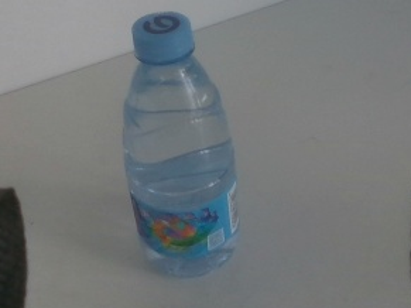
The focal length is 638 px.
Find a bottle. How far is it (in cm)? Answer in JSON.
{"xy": [179, 155], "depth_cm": 35.1}
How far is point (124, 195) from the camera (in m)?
0.465
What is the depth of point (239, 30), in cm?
65.9
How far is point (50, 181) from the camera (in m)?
0.486
